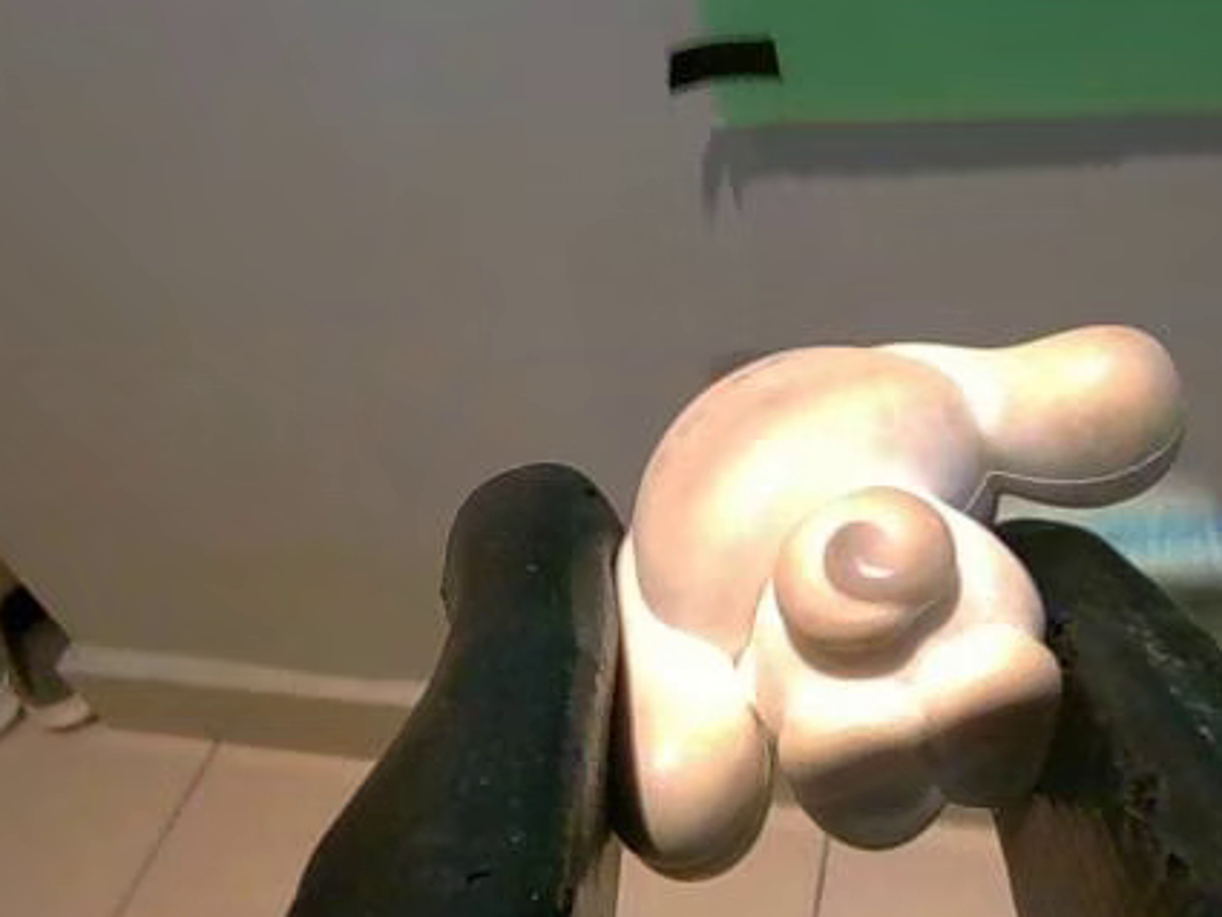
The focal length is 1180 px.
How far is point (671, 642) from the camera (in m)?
0.08
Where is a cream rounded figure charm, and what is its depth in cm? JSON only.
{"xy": [829, 616], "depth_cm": 7.5}
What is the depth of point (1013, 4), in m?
0.46
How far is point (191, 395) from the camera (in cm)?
77.3
